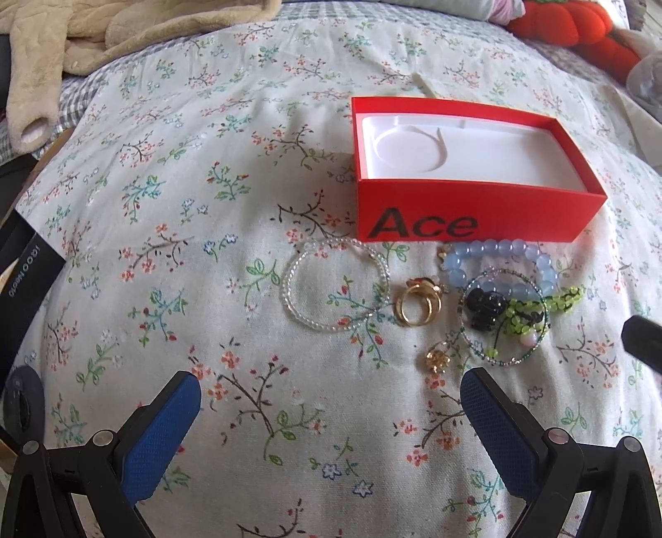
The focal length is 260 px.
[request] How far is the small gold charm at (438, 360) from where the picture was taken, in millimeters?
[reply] 164 millimeters.
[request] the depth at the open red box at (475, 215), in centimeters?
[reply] 17.9 centimeters.
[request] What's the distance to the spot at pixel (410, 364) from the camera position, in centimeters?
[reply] 16.4 centimeters.
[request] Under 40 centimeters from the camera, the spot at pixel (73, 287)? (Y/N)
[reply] Y.
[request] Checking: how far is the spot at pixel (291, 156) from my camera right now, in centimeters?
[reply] 24.5 centimeters.
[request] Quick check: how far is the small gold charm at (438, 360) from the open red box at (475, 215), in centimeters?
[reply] 9.6 centimeters.
